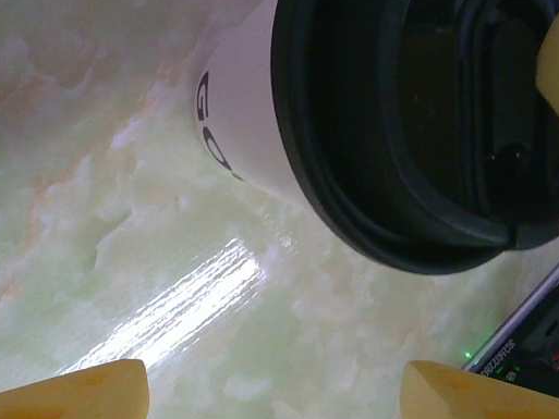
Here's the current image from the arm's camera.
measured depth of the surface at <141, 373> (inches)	4
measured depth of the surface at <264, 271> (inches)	8
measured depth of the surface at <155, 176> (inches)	7
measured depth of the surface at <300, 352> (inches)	9
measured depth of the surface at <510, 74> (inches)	3
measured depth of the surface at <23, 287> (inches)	6
